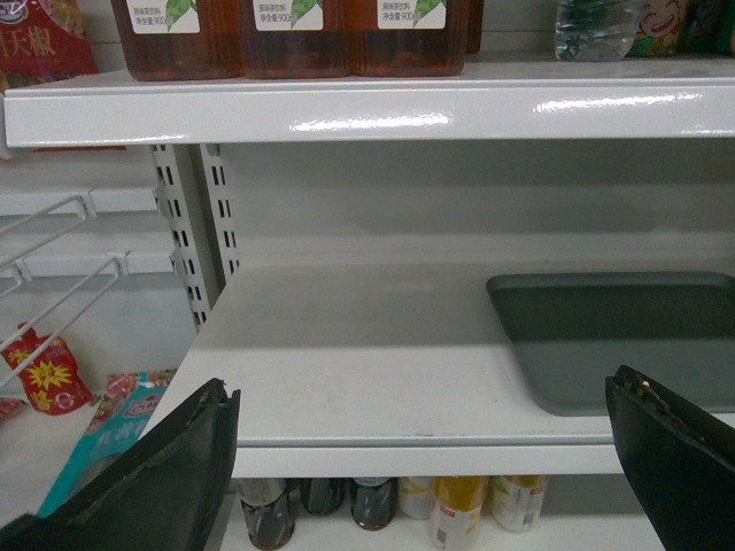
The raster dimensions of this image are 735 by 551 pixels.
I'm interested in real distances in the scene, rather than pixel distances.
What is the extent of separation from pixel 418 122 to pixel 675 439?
0.726 ft

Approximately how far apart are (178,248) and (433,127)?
52.7 cm

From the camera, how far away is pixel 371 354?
0.51 metres

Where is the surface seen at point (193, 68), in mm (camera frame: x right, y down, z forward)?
(-112, -132, 278)

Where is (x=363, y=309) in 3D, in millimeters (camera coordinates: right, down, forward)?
(-20, 30, 590)

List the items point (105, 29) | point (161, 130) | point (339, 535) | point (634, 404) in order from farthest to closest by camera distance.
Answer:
point (339, 535) > point (105, 29) > point (161, 130) > point (634, 404)

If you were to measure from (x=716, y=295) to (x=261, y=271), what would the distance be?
621 mm

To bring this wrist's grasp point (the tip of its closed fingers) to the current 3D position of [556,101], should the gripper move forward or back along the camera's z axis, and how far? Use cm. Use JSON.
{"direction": "forward", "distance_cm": 15.9}

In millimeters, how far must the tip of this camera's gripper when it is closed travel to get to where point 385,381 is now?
374

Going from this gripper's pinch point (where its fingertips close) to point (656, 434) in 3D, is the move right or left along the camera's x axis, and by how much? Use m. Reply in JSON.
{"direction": "right", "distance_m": 0.043}

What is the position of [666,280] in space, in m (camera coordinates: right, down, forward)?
(0.394, -0.007, 0.631)

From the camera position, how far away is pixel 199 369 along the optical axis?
1.610 ft

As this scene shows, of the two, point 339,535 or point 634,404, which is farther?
point 339,535

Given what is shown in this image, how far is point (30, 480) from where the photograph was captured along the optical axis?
0.64 meters

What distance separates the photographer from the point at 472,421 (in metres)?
0.42

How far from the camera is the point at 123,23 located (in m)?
0.27

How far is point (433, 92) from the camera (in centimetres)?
25.8

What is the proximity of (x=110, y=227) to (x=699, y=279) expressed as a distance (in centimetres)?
81.9

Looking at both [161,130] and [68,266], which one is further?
[68,266]

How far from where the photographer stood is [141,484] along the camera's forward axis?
0.227 feet

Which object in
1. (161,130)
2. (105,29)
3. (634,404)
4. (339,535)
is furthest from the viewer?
(339,535)

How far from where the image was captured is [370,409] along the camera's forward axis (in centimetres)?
43.5

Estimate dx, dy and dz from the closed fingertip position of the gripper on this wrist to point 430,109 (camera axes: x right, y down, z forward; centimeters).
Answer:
(2.0, -12.3, 16.2)

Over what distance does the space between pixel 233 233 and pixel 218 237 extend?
0.02m

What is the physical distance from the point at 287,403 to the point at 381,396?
9.1 cm

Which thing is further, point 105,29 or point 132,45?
point 105,29

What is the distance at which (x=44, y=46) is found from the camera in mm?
480
